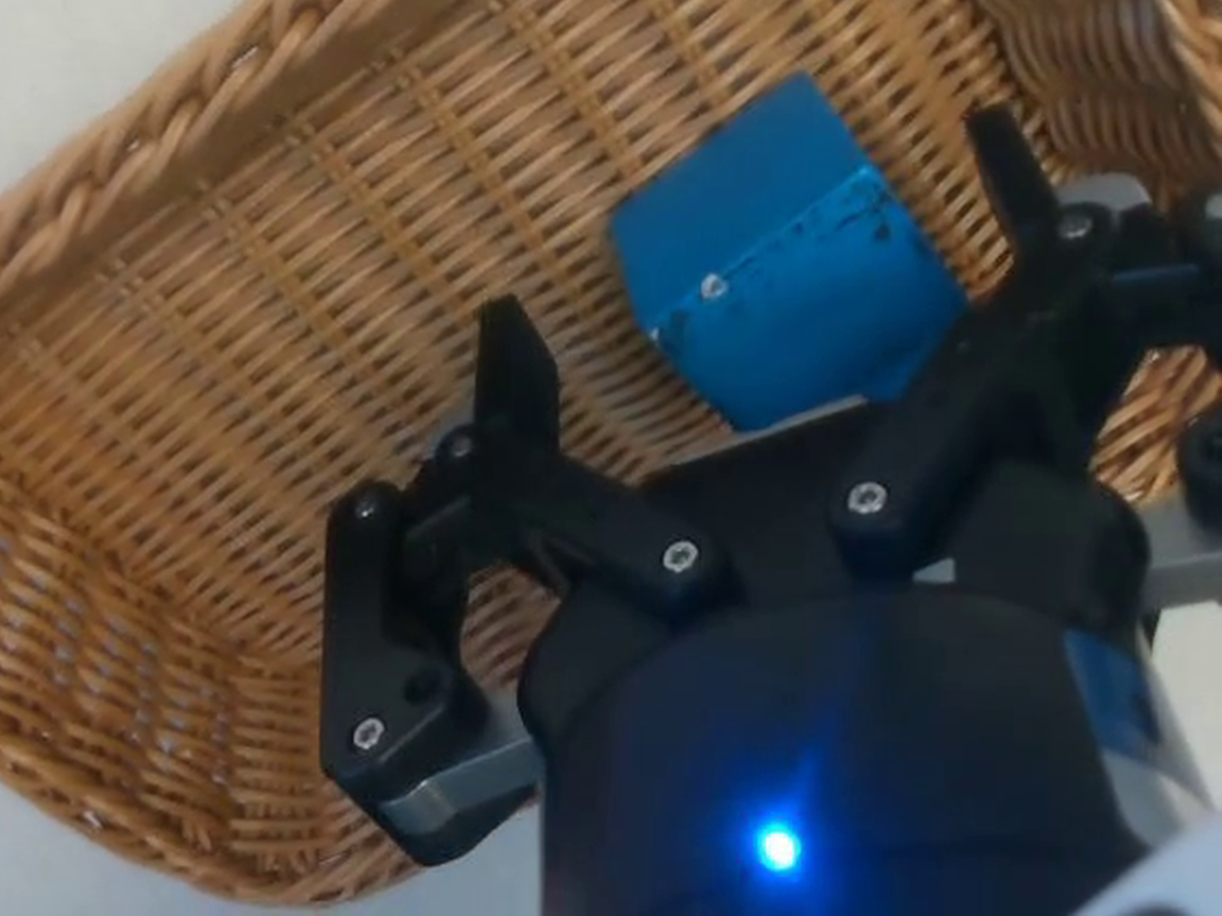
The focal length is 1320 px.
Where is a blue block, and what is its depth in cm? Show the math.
Location: (780, 274)
Edge pixels: (670, 360), (894, 198)
Apparent size = sqrt((894 - 670)^2 + (360 - 198)^2) = 276 px
Actual size: about 4.9 cm
Distance = focal length * actual size / apparent size = 1320 * 4.9 / 276 = 23.4 cm
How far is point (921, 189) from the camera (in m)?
0.29
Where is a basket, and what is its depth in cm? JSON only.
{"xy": [109, 404], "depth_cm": 30.2}
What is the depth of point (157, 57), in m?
0.28
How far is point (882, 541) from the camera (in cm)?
13.3
